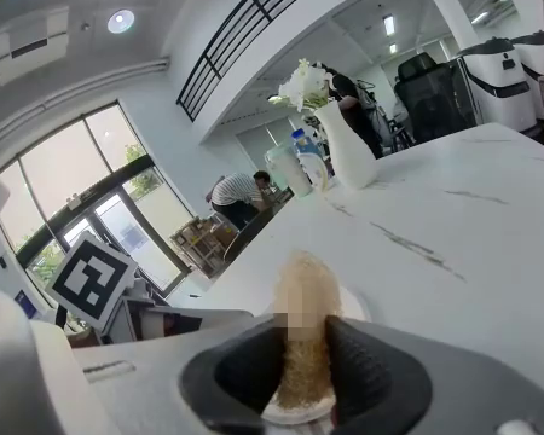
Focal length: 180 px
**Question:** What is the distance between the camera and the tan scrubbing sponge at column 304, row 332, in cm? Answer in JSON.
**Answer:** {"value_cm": 9.1}

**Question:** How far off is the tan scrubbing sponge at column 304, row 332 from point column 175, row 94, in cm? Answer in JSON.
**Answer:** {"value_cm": 577.1}

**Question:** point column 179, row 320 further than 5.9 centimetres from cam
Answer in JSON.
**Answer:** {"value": true}

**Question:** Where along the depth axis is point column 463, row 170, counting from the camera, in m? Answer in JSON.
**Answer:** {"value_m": 0.198}

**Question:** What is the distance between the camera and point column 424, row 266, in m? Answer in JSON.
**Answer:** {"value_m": 0.139}

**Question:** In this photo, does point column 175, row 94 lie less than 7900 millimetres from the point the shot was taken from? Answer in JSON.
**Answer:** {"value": true}

